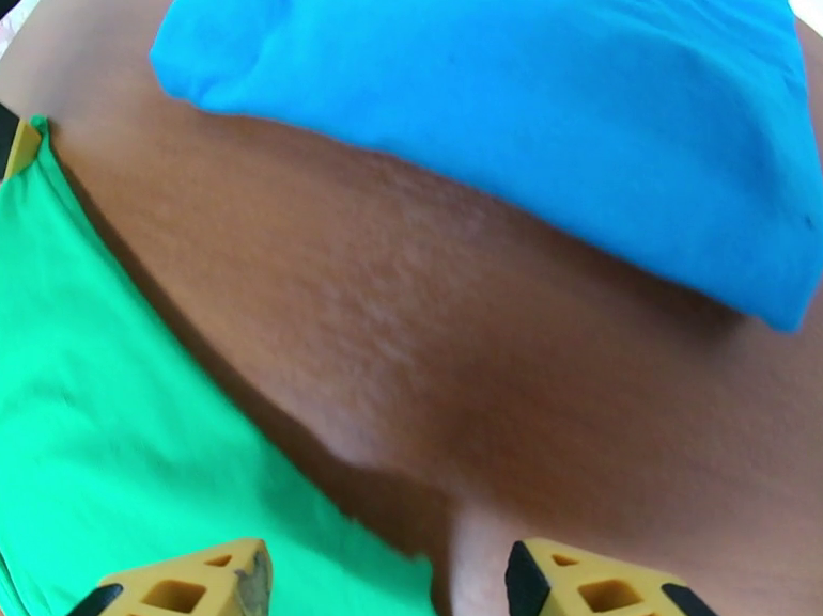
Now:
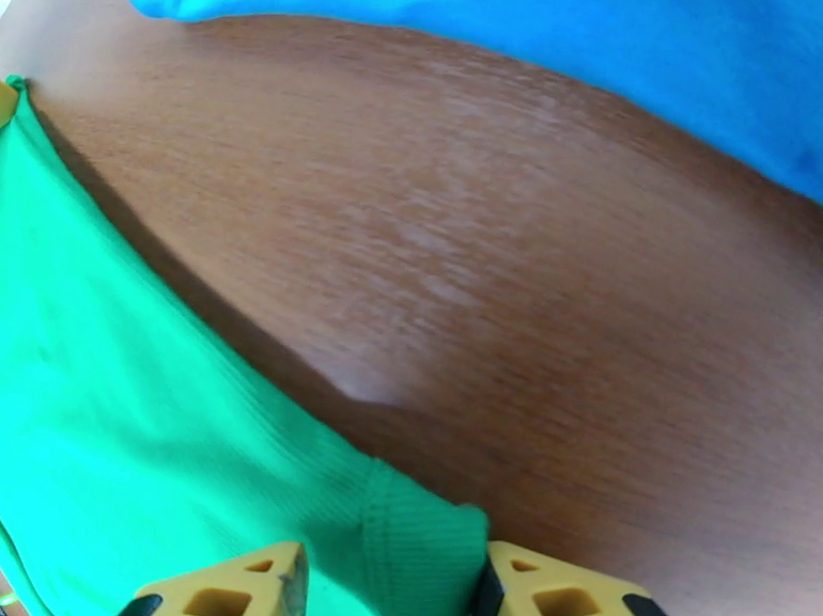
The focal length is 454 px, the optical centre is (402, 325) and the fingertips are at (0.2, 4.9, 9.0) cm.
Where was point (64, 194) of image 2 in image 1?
[85, 245]
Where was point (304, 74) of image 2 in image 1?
[298, 174]
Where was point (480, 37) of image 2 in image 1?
[436, 165]
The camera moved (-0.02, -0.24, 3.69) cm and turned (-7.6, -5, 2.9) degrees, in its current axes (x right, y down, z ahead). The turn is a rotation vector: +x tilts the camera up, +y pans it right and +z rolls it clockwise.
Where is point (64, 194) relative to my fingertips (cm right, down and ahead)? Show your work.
In image 1: (85, 245)
Lens distortion: too large to triangulate
Depth ≈ 12.1 cm
Right of the camera ≈ -12.3 cm
Down from the camera ≈ -4.8 cm
Offset = (right, down, depth) - fingertips = (-12.3, -4.8, 12.1) - (0.2, 4.9, 9.0) = (-12.5, -9.7, 3.1) cm
Between the fingers? no
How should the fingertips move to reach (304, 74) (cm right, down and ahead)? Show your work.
In image 1: (298, 174)
Lens distortion: too large to triangulate
Depth ≈ 10.1 cm
Right of the camera ≈ -2.6 cm
Down from the camera ≈ -6.5 cm
Offset = (right, down, depth) - fingertips = (-2.6, -6.5, 10.1) - (0.2, 4.9, 9.0) = (-2.8, -11.4, 1.1) cm
Between the fingers? no
